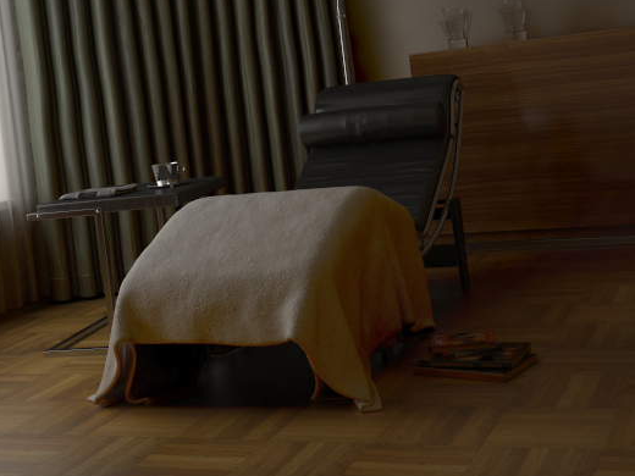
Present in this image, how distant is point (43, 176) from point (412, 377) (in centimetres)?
223

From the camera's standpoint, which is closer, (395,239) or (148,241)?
(395,239)

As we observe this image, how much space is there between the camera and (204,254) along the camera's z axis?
3.01 meters

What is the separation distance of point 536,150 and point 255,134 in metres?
1.29

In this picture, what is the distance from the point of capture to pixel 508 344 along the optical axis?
3.08 metres

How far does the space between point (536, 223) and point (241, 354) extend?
67.4 inches

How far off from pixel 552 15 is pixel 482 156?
79cm

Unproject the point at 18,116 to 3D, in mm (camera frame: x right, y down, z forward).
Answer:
(-1276, -517, 4570)

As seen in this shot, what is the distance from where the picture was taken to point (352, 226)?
3012mm

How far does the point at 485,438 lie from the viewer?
250 cm

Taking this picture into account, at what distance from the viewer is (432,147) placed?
13.2 feet

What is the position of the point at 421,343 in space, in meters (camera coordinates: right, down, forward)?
(0.32, 0.32, 3.37)

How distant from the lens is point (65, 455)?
2724 millimetres

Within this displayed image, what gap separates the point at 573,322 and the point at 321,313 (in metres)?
0.98

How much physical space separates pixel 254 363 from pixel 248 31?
2.04m

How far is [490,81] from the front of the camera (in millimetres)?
4619

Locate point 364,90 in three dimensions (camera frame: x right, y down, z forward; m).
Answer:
(0.19, -0.58, 4.26)

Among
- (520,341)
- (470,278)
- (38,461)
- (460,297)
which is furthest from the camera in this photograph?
(470,278)

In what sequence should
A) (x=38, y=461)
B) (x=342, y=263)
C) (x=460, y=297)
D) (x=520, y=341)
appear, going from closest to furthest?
(x=38, y=461) < (x=342, y=263) < (x=520, y=341) < (x=460, y=297)

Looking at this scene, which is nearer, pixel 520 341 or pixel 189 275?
pixel 189 275

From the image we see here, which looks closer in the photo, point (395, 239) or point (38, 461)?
point (38, 461)

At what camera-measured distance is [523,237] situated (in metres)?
4.72

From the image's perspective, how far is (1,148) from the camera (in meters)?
4.43
